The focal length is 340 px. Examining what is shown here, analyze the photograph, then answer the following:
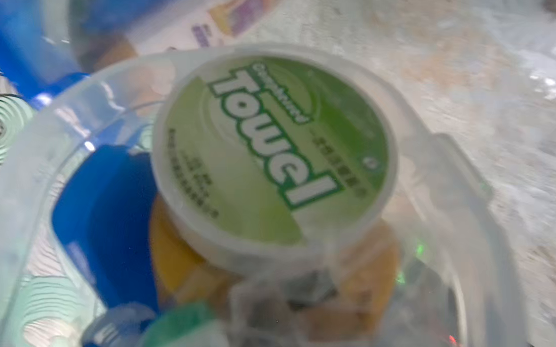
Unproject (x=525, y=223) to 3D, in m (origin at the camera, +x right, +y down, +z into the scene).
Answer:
(0.122, 0.023, 0.190)

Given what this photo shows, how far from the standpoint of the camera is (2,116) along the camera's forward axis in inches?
18.21

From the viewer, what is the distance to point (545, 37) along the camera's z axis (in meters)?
0.120

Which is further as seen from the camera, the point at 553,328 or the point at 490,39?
the point at 553,328

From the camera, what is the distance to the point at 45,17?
0.116 m

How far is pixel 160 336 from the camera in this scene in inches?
2.58

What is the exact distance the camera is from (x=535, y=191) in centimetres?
17.0

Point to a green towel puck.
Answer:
(270,154)

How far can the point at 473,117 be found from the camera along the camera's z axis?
0.564 ft

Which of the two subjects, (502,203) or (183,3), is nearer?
(183,3)

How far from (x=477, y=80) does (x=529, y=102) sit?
21 millimetres

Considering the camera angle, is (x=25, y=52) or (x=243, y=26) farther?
(x=243, y=26)

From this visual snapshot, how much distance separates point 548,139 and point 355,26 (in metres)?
0.106

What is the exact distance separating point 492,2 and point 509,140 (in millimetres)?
61

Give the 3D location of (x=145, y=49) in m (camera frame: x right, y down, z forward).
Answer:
(-0.057, -0.050, 0.137)

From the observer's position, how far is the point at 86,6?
12.2 centimetres

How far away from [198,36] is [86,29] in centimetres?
4.7

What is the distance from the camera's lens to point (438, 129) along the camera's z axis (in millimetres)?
200
